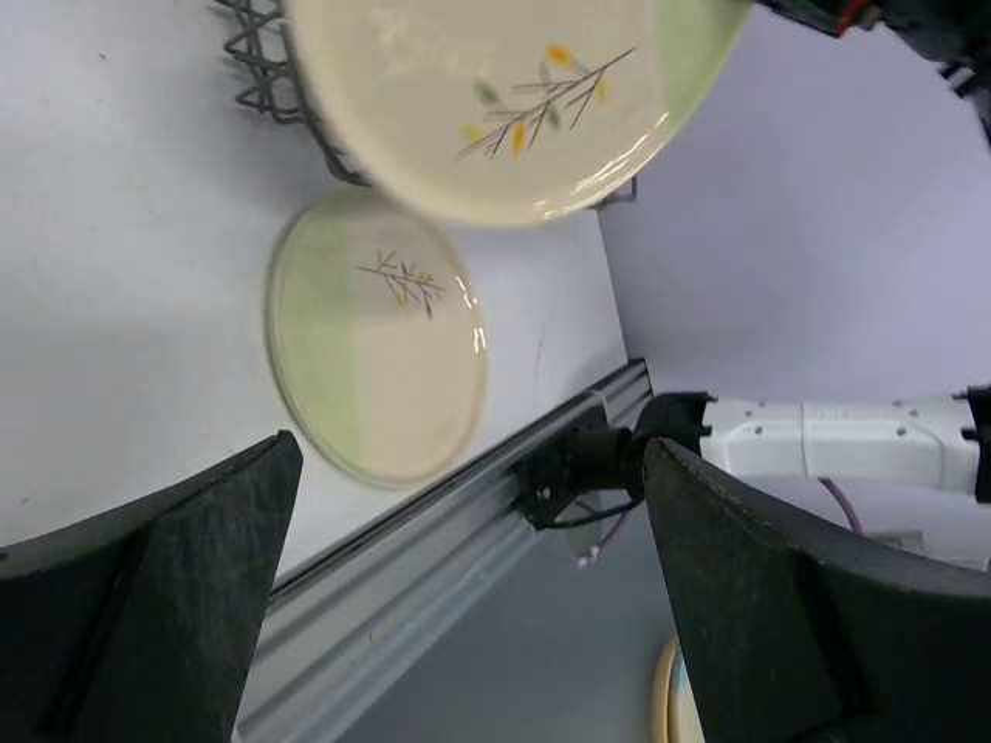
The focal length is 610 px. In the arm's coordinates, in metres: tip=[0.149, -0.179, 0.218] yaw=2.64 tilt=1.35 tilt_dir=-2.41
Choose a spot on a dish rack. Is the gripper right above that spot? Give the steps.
Dish rack: pixel (276, 93)
Going straight down, the gripper lands at: (81, 487)
Gap right in the picture ≈ 0.058 m
Gap up in the picture ≈ 0.245 m
Picture right, in the arm's axes = (cos(yaw), sin(yaw)) = (cos(2.64), sin(2.64)) = (-0.877, 0.481)
Picture up, in the arm's axes = (-sin(yaw), cos(yaw)) = (-0.481, -0.877)
Move = gap right × picture right + gap up × picture up = 0.058 × (-0.877, 0.481) + 0.245 × (-0.481, -0.877) = (-0.169, -0.187) m
Target = tip + move = (0.149, -0.179) + (-0.169, -0.187) = (-0.020, -0.366) m
Distance to move = √((-0.169)² + (-0.187)²) = 0.252 m
Lined up (within 0.02 m)? 0.252 ≥ 0.02, so no
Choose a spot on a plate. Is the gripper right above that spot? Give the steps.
Plate: pixel (511, 112)
Going straight down, the gripper lands at: (81, 487)
Gap right in the picture ≈ 0.046 m
Gap up in the picture ≈ 0.139 m
Picture right, in the arm's axes = (cos(yaw), sin(yaw)) = (cos(2.64), sin(2.64)) = (-0.877, 0.481)
Picture up, in the arm's axes = (-sin(yaw), cos(yaw)) = (-0.481, -0.877)
Move = gap right × picture right + gap up × picture up = 0.046 × (-0.877, 0.481) + 0.139 × (-0.481, -0.877) = (-0.107, -0.100) m
Target = tip + move = (0.149, -0.179) + (-0.107, -0.100) = (0.042, -0.279) m
Distance to move = √((-0.107)² + (-0.100)²) = 0.146 m
Lined up (within 0.02 m)? 0.146 ≥ 0.02, so no
